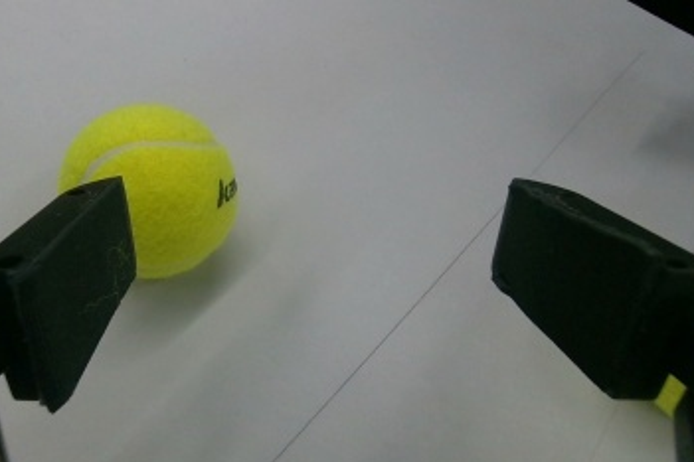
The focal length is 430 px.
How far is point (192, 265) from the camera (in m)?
0.164
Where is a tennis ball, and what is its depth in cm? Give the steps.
Pixel: (145, 143)
Edge pixels: (95, 118), (216, 248)
Apparent span = √((216 − 95)² + (248 − 118)²) = 178 px
True span ≈ 6.2 cm
Distance from the camera = focal length × true span ÷ apparent span = 430 × 6.2 ÷ 178 = 15.0 cm
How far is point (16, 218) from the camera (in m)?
0.188
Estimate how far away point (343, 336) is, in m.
0.185
